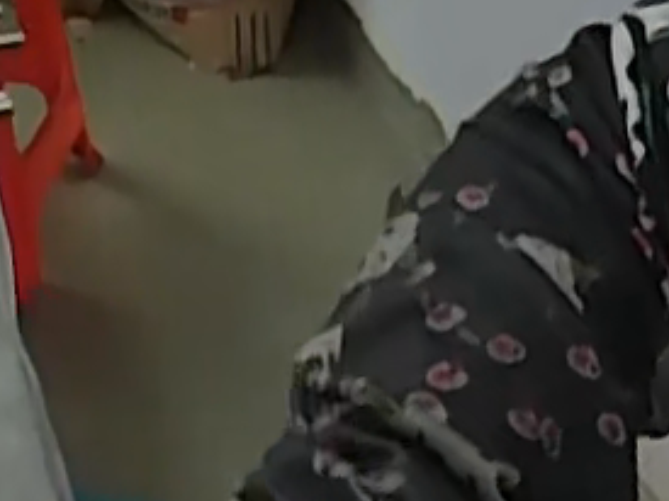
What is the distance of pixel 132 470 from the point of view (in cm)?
177.0

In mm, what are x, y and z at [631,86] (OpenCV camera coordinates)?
(68, -38, 328)

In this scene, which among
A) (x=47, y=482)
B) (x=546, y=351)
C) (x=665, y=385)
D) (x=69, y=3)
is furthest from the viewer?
(x=69, y=3)

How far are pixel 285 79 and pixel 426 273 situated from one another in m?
2.033

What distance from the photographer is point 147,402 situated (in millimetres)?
1782

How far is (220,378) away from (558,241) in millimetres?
1548

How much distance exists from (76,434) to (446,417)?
1.517 meters

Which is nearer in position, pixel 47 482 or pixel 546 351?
pixel 546 351

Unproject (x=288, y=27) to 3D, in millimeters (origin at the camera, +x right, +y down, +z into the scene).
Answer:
(-78, -375, 2380)

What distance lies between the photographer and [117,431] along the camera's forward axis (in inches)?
69.51

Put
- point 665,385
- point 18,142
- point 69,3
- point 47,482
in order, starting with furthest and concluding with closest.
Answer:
1. point 69,3
2. point 18,142
3. point 47,482
4. point 665,385

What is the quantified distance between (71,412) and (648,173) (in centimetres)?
149.9

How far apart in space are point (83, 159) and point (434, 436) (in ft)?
6.060

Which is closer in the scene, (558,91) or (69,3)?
(558,91)

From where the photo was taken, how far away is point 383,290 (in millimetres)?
312

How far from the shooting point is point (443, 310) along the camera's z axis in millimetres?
297

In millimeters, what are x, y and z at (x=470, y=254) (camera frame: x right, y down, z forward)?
(29, 1, 304)

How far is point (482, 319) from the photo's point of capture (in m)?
0.293

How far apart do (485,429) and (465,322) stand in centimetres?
2.4

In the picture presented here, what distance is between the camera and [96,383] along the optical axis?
1.773m

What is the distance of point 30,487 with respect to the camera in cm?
41.1

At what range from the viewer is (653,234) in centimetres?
31.3

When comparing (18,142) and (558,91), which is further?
(18,142)
